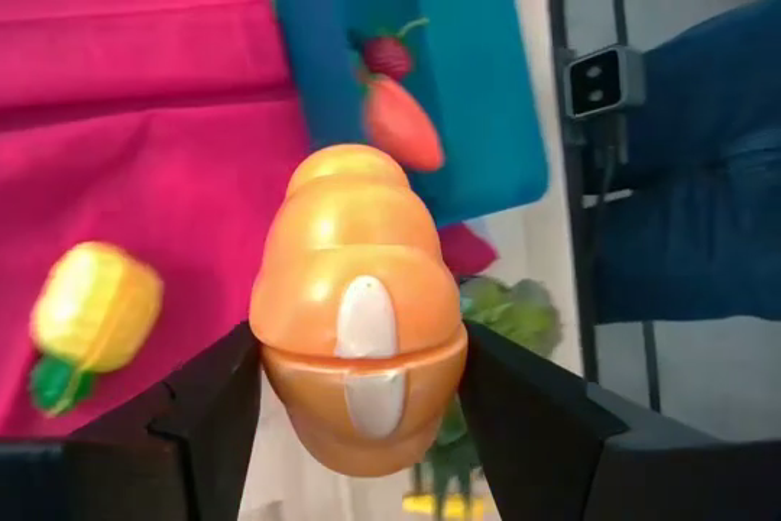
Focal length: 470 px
Input: If the dark red berry and the orange toy fruit at pixel (x=355, y=298) swapped places, would the dark red berry end up farther from the camera than it is now?
(A) yes
(B) no
Output: (B)
Input: Would an on-camera flash light the orange toy fruit at pixel (x=355, y=298) more strongly than the dark red berry?
(A) no
(B) yes
Output: (B)
Input: Zoomed in at the top of this image and scrolling down, which of the dark red berry or the orange toy fruit at pixel (x=355, y=298) comes into view first?
(A) the orange toy fruit
(B) the dark red berry
Output: (B)
